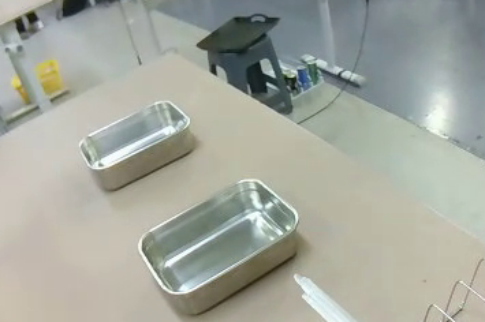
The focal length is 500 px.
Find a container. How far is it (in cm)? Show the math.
Position in the image: (217, 247)
Opposite edges: (158, 282), (289, 205)
Span in pixels = sqrt((289 - 158)^2 + (282 - 205)^2) = 152 px
Actual span: about 19.0 cm
Distance from the camera = focal length * actual span / span in pixels = 500 * 19.0 / 152 = 62.5 cm
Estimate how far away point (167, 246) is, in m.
0.64
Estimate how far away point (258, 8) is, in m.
3.78
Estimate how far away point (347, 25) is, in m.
3.25
